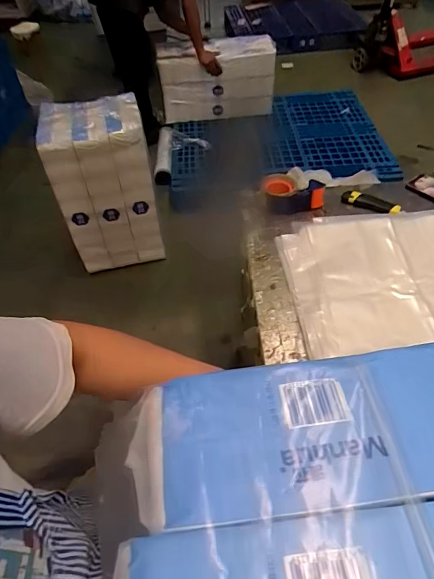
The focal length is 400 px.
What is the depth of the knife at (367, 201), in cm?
100.4
